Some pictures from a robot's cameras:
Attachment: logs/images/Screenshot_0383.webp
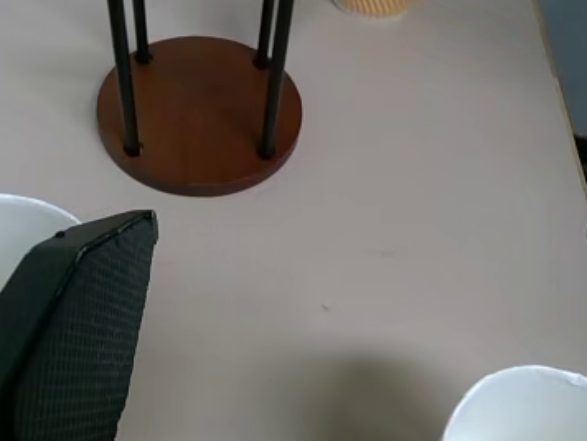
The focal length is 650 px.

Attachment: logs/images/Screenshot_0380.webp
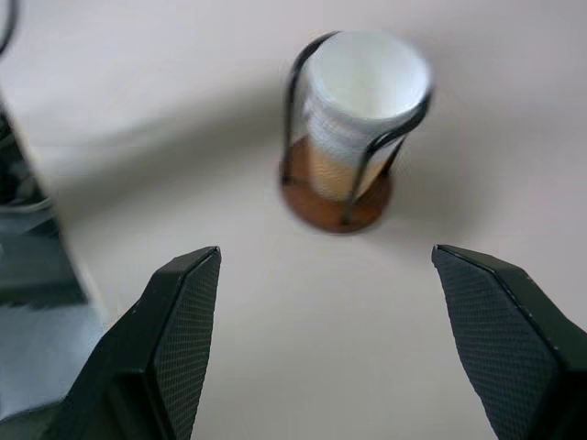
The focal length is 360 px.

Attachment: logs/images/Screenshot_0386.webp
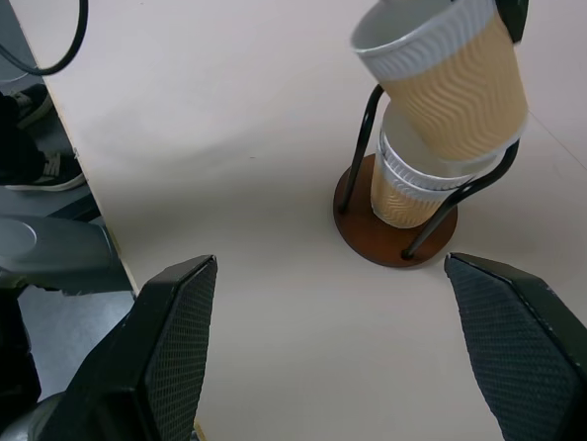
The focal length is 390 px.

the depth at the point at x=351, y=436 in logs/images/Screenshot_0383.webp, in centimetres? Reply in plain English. Looks like 26.2 cm.
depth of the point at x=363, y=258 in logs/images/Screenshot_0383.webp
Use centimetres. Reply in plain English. The point at x=363, y=258 in logs/images/Screenshot_0383.webp sits about 30.5 cm away.
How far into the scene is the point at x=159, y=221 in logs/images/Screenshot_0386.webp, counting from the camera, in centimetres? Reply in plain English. I'd estimate 34.3 cm.
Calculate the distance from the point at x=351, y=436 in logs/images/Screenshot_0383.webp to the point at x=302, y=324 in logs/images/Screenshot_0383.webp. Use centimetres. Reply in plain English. That's roughly 5.0 cm.
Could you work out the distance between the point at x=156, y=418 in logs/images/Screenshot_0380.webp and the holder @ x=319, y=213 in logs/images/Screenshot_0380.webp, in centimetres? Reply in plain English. Roughly 26.6 cm in a straight line.
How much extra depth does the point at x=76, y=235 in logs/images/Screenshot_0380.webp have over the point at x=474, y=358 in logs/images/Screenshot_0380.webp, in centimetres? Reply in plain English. I'd say 23.7 cm.
